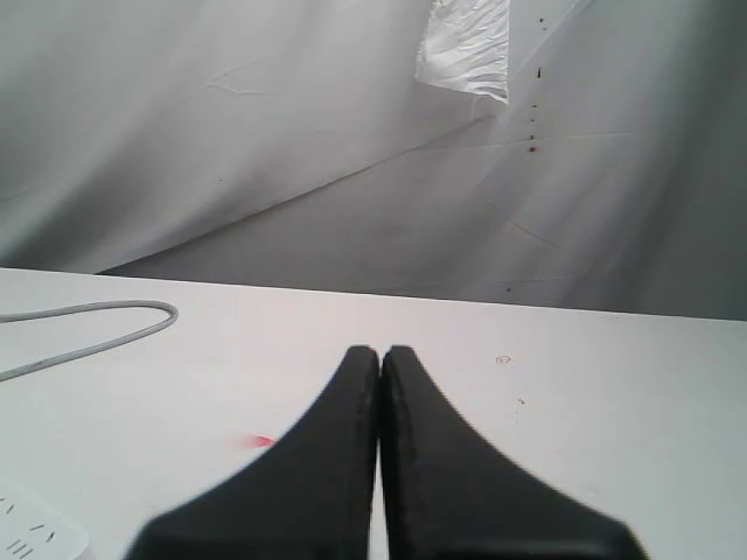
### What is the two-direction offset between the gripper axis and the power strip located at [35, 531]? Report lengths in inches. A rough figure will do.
left 8 inches, down 8 inches

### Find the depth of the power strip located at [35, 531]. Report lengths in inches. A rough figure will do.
about 13 inches

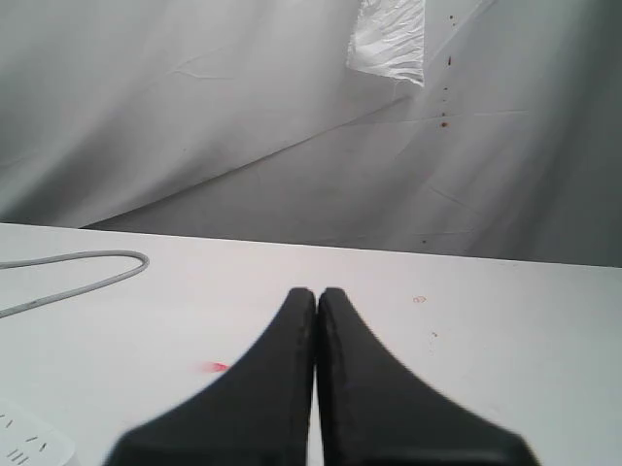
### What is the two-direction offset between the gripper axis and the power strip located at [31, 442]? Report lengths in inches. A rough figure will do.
left 8 inches, down 8 inches

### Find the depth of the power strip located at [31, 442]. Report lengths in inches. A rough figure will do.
about 13 inches

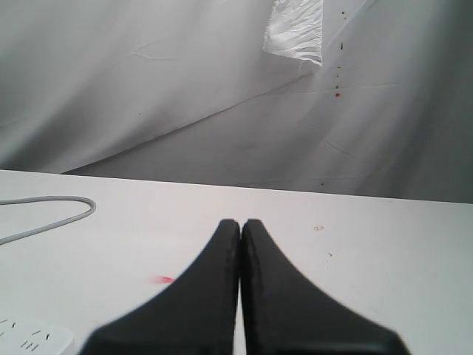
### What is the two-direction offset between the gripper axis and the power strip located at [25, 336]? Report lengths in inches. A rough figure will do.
left 8 inches, down 8 inches

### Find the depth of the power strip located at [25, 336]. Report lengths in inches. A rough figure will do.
about 13 inches

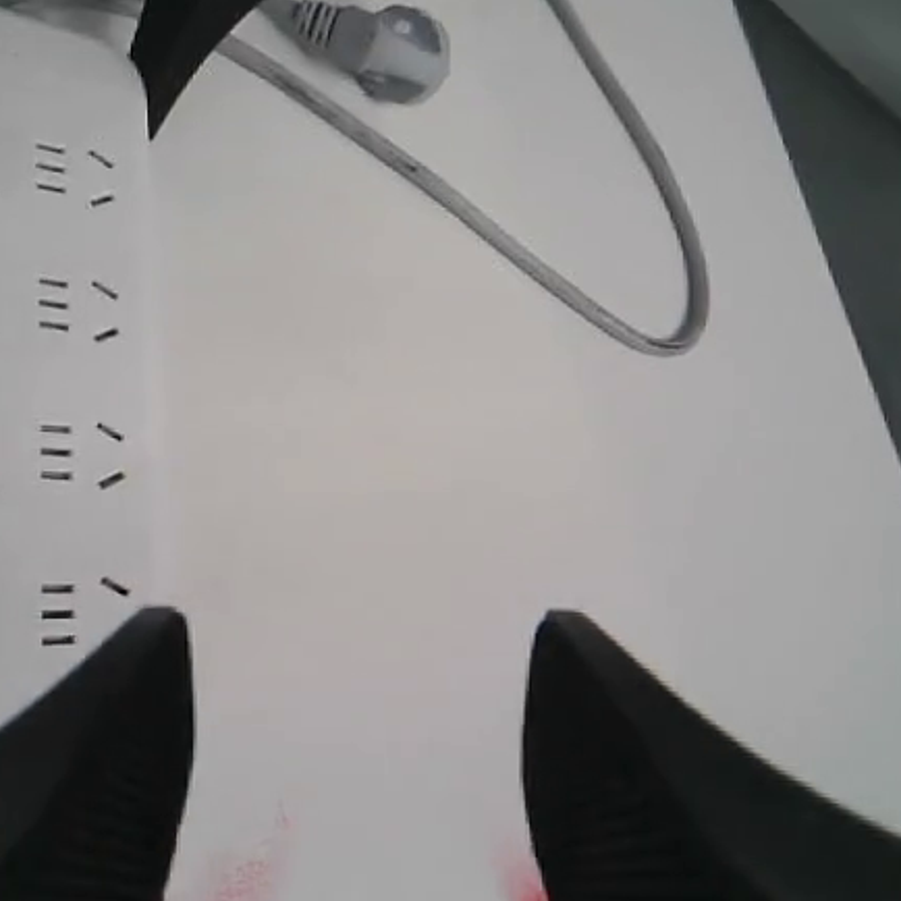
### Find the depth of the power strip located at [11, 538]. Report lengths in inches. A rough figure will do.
about 10 inches

